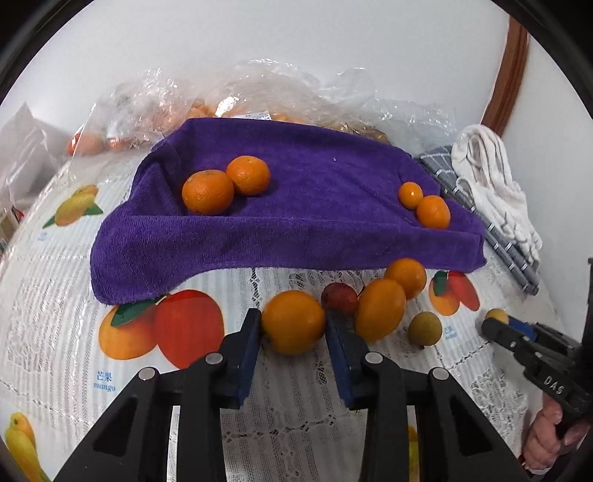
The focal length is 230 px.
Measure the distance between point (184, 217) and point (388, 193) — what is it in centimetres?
23.4

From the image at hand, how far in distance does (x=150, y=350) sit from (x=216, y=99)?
32.1cm

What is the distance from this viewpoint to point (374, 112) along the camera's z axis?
30.3 cm

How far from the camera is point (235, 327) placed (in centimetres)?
12.3

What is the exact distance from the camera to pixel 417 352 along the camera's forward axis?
0.133 m

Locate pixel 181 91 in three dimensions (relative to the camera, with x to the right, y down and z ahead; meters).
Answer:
(-0.165, -0.243, 0.238)

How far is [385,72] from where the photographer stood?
319 millimetres

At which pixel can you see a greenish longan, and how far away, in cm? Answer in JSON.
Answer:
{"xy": [425, 328], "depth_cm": 12.7}

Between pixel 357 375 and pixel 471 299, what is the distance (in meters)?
0.194

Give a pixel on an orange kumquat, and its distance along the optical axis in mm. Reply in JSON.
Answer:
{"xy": [293, 321], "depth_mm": 105}

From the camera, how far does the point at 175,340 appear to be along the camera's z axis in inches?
4.28

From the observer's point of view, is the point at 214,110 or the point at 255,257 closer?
the point at 255,257

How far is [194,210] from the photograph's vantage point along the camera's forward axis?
0.509ft

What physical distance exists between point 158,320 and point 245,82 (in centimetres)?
33.2

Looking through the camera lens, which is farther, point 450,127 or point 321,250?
point 450,127

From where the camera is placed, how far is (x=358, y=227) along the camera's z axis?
0.146 metres

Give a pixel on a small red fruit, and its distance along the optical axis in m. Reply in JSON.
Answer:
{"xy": [339, 299], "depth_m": 0.128}

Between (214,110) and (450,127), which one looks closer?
(214,110)

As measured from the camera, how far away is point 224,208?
0.164 meters

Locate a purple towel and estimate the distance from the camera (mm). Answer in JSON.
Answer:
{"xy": [297, 208], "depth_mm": 196}

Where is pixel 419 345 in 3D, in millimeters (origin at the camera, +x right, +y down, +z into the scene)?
(90, 63, 136)
